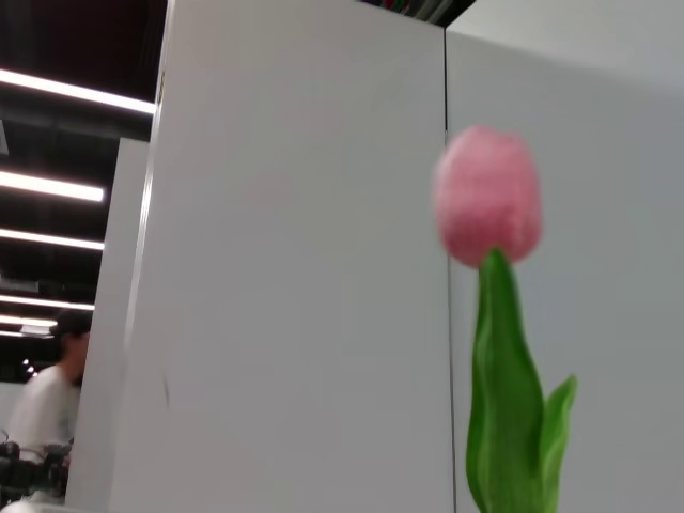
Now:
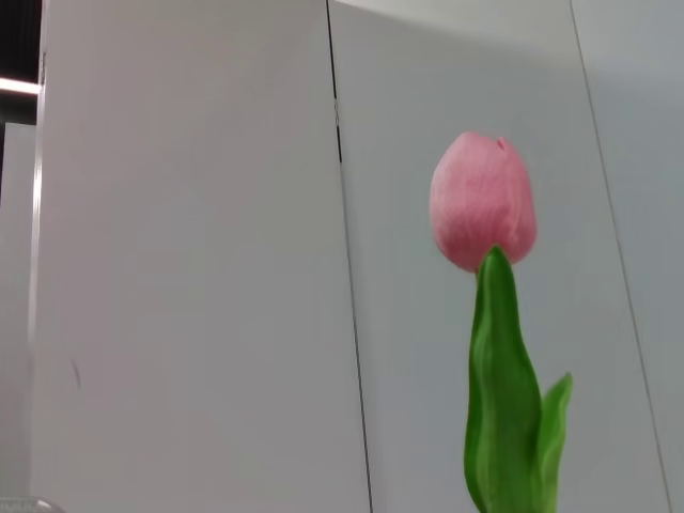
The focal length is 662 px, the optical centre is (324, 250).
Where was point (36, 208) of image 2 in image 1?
[144, 219]
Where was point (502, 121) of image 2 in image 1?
[631, 161]
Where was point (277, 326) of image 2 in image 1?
[368, 359]
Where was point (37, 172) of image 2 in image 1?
[147, 185]
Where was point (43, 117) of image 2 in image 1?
[157, 134]
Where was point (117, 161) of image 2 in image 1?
[223, 179]
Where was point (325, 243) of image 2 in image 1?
[424, 277]
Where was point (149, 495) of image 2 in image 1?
out of view
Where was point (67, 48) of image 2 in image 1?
[186, 66]
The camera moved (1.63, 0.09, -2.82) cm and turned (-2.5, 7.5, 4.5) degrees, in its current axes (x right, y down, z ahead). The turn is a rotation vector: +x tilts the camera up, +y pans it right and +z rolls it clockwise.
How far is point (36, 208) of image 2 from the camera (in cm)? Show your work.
Match in image 1: (144, 219)
Lens distortion: small
With the camera's turn undone = (144, 219) rotated by (2.5, -7.5, -4.5) degrees = (43, 206)
Shift in x = 43 − 36 = 7 px, too small to triangulate
Estimated depth ≈ 70.9 cm
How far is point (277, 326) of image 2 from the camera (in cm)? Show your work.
Match in image 1: (368, 359)
Lens distortion: small
With the camera's turn undone = (368, 359) rotated by (2.5, -7.5, -4.5) degrees = (289, 329)
Shift in x = 289 − 277 = 12 px
Pixels from centre = 289 − 324 = -35 px
Depth = (focal length × move right − pixels from centre × move ahead) / shift = (662 × 1.63 − (-35) × (-2.82)) / 12 = (1079.06 − 98.7) / 12 = 980.36 / 12 = 81.7 cm
